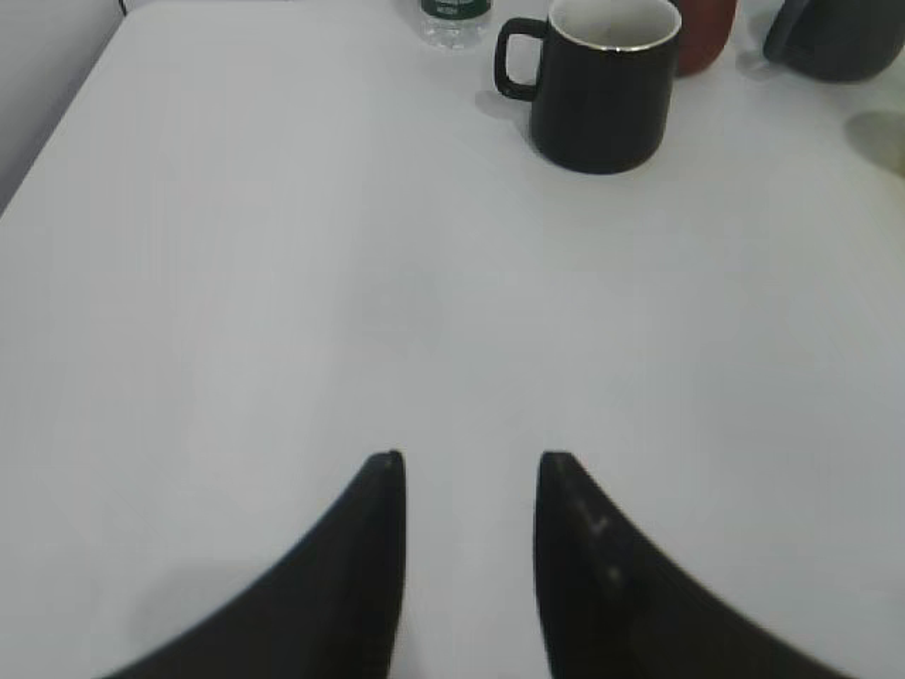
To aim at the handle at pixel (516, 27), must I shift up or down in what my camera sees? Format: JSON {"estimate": "up"}
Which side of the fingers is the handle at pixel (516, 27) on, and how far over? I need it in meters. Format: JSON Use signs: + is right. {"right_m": 0.036}
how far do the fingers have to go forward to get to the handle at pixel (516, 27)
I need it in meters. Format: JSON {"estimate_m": 0.390}
